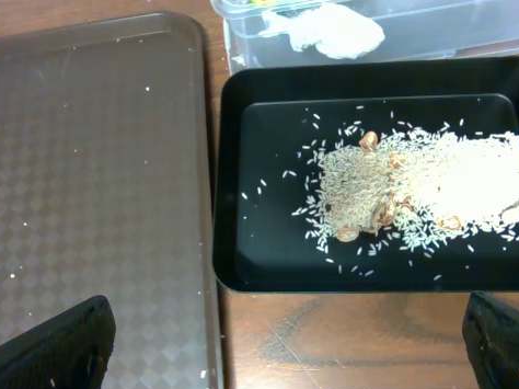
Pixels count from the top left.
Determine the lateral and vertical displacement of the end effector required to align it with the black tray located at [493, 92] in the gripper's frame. Right 0.191 meters, up 0.023 meters
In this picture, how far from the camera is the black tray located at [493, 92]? 0.321 meters
